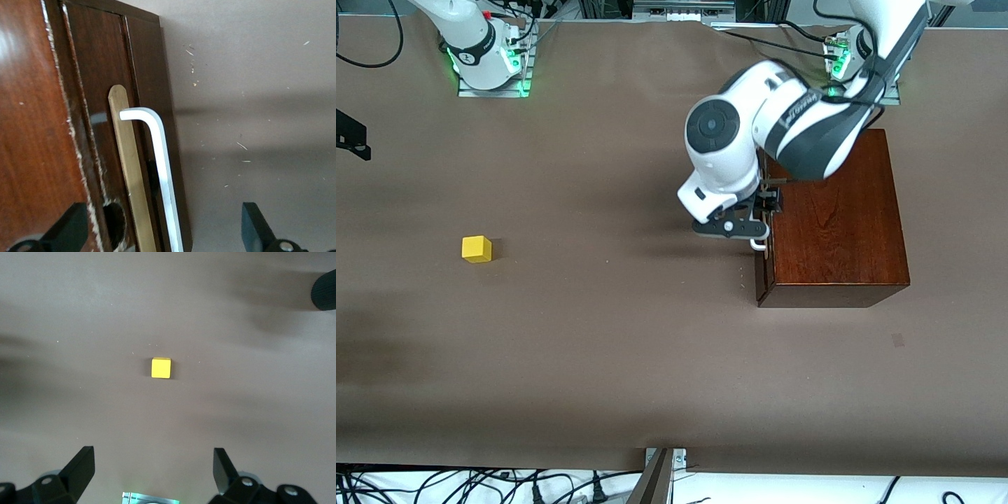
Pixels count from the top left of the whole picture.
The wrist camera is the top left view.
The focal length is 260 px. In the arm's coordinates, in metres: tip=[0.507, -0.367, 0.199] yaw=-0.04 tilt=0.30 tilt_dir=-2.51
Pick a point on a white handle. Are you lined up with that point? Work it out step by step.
White handle: pixel (160, 165)
Where the gripper would land: (208, 118)
Offset right in the picture ≈ -0.016 m
Offset up in the picture ≈ 0.008 m, after correcting for the viewing angle (in raw pixels, the point is below the landing spot)
Picture right, in the arm's axes = (cos(yaw), sin(yaw)) = (cos(-0.04), sin(-0.04)) = (0.999, -0.040)
Picture up, in the arm's axes = (-sin(yaw), cos(yaw)) = (0.040, 0.999)
Move = offset right × picture right + offset up × picture up = -0.016 × (0.999, -0.040) + 0.008 × (0.040, 0.999) = (-0.016, 0.009) m
Goal = tip + move = (0.507, -0.367) + (-0.016, 0.009) = (0.491, -0.358) m
Length of the move = √((-0.016)² + 0.009²) = 0.018 m
Lined up (within 0.02 m)? 0.018 < 0.02, so yes
